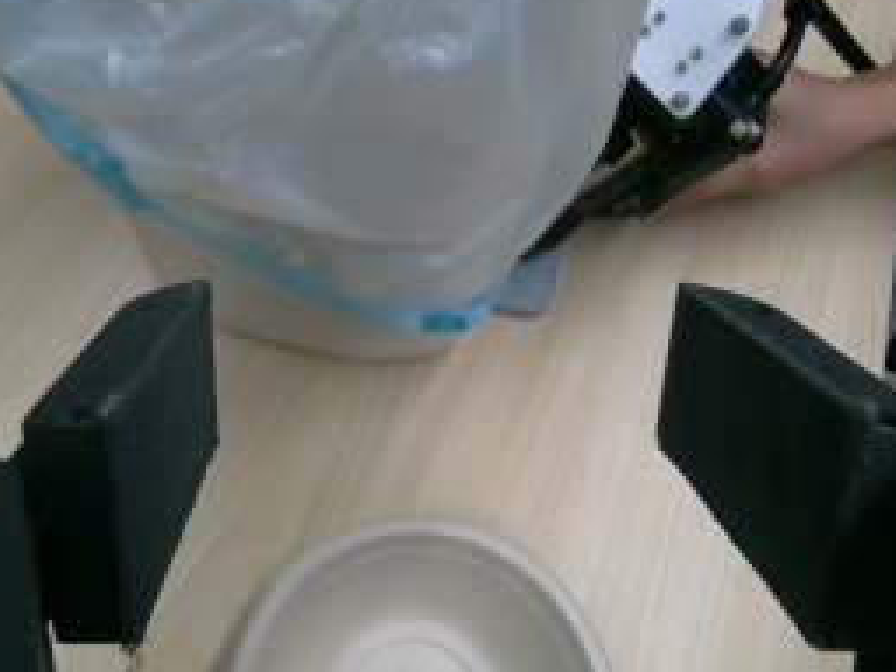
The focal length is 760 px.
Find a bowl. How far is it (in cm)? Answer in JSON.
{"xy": [421, 621], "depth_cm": 30.6}
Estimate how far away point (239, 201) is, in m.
0.211
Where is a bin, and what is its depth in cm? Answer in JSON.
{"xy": [334, 92], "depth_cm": 18.5}
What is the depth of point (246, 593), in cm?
31.4
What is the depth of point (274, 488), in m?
0.338
